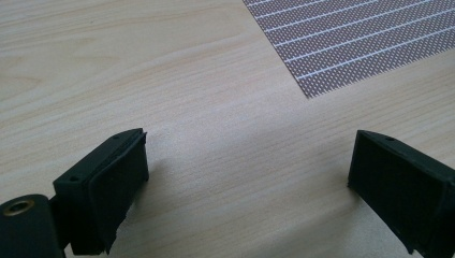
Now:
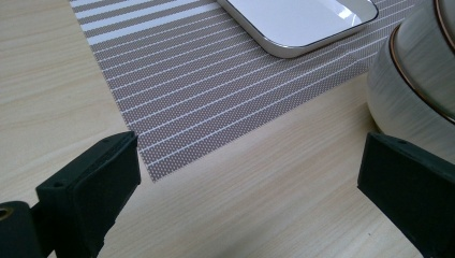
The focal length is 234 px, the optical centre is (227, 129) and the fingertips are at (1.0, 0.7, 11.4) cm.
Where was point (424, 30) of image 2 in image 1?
out of view
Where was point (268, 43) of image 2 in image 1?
out of view
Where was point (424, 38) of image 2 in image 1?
out of view
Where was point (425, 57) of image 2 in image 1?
out of view
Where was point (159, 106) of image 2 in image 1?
[302, 16]
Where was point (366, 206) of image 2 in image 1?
out of view
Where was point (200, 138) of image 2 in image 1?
[356, 57]
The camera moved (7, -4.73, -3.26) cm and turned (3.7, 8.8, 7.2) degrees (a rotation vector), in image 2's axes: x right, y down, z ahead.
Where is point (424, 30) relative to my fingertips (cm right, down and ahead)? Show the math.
Match in image 1: out of view, so can't triangulate
Depth ~ 12.4 cm
Right of the camera = (x - centre x) * depth / focal length = (424 - 227) * 12.4 / 234 = 10.4 cm
Down from the camera = (y - centre y) * depth / focal length = (30 - 129) * 12.4 / 234 = -5.2 cm
From the fingertips = (right, down, depth) - fingertips = (10.4, -5.2, 12.4) - (1.0, 0.7, 11.4) = (9.4, -5.9, 1.0) cm
Between the fingers? no
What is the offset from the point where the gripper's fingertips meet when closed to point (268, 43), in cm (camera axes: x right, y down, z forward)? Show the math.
Match in image 1: out of view, so can't triangulate
Depth ~ 21.7 cm
Right of the camera = (x - centre x) * depth / focal length = (268 - 227) * 21.7 / 234 = 3.8 cm
Down from the camera = (y - centre y) * depth / focal length = (43 - 129) * 21.7 / 234 = -8.0 cm
From the fingertips = (right, down, depth) - fingertips = (3.8, -8.0, 21.7) - (1.0, 0.7, 11.4) = (2.8, -8.7, 10.3) cm
Between the fingers? no
